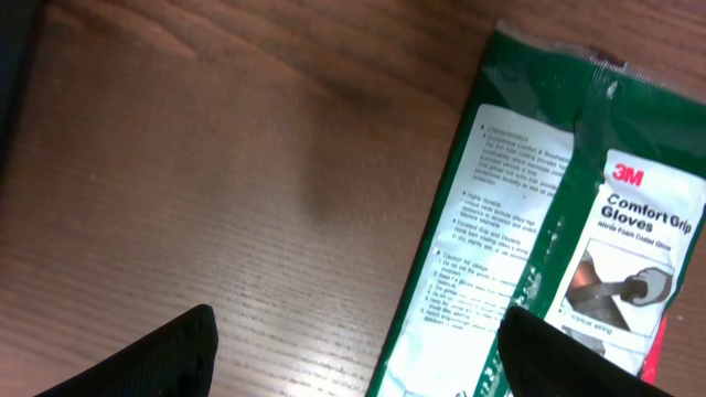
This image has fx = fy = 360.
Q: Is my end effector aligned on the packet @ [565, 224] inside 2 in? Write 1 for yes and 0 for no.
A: 0
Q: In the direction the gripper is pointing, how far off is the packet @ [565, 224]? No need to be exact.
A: 9 cm
